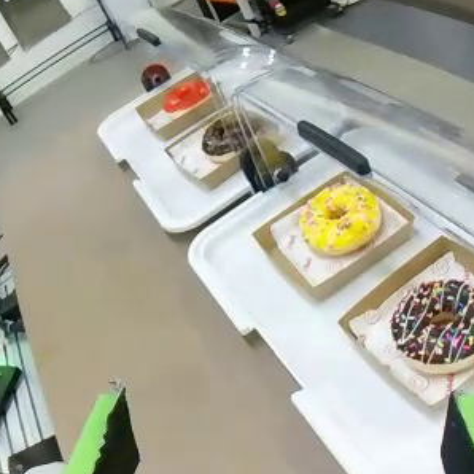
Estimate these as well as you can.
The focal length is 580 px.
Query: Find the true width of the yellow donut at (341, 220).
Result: 9.1 cm
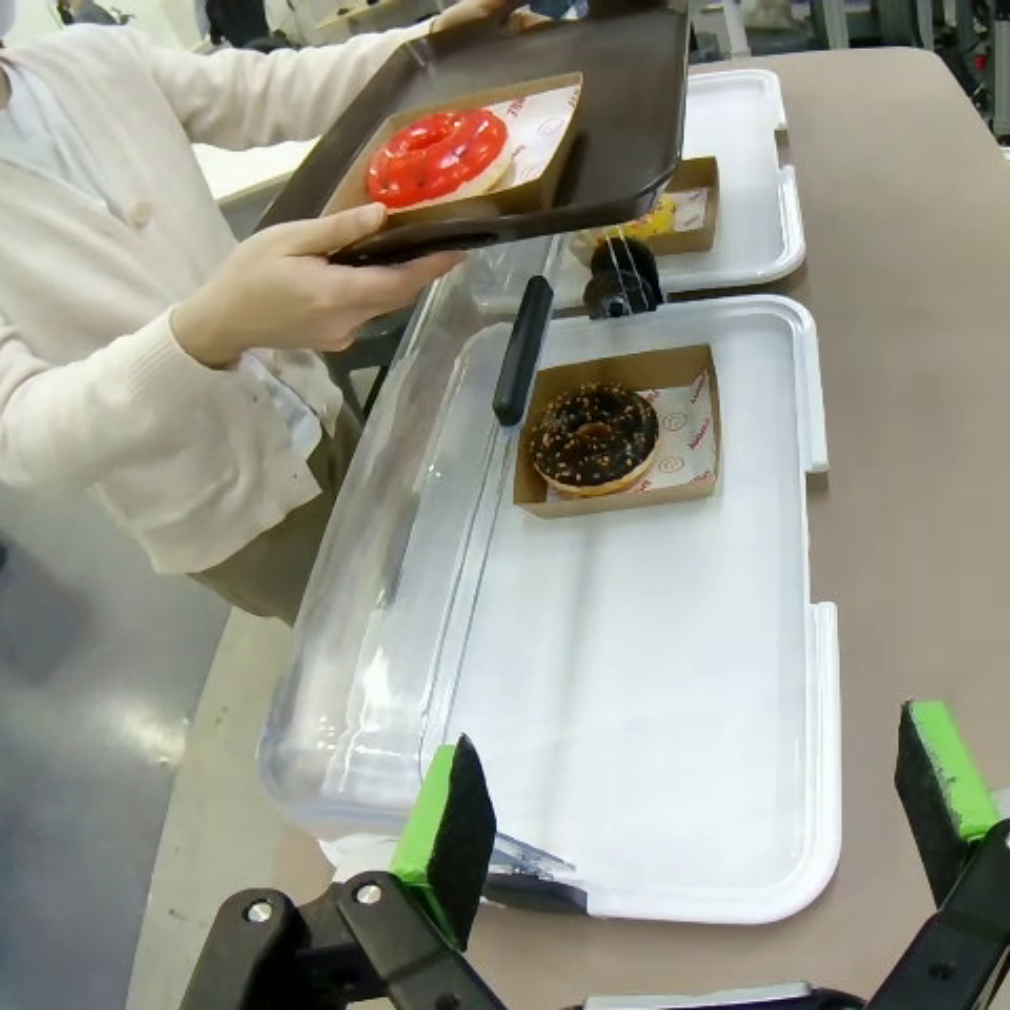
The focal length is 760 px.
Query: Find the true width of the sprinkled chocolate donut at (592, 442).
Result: 9.2 cm
